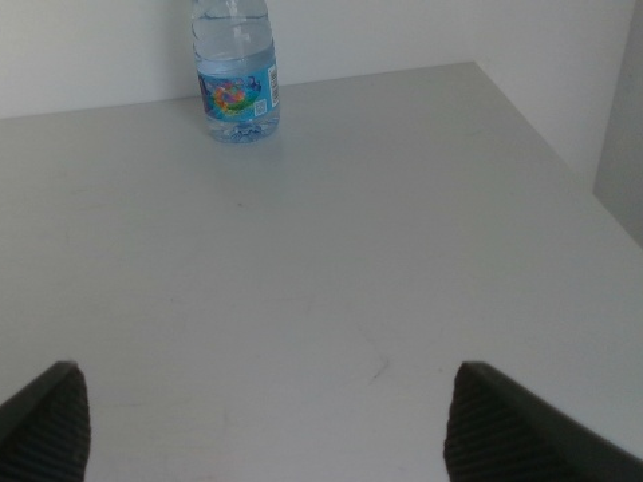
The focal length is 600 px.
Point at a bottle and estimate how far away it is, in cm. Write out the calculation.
Pixel: (232, 34)
Endpoints: (198, 73), (275, 65)
Span in the image = sqrt((275 - 198)**2 + (73 - 65)**2) = 77 px
Actual span ~ 6.3 cm
Distance = focal length * actual span / span in the image = 600 * 6.3 / 77 = 49.1 cm
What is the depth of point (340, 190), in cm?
43.8
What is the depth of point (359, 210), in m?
0.41
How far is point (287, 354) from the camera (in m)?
0.32
